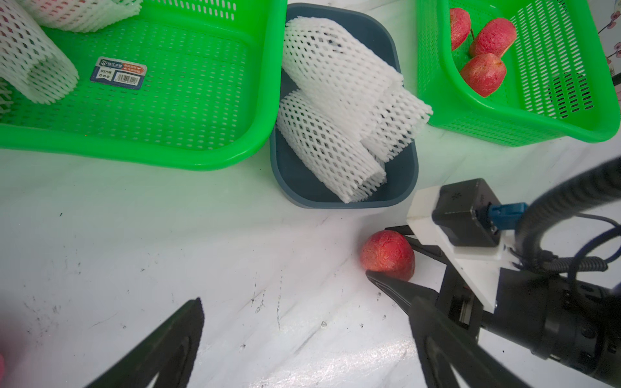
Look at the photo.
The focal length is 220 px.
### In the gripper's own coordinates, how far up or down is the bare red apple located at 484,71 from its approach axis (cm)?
8.8 centimetres up.

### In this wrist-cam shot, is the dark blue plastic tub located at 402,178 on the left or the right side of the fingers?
Right.

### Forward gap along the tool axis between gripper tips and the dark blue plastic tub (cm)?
16.2 centimetres.

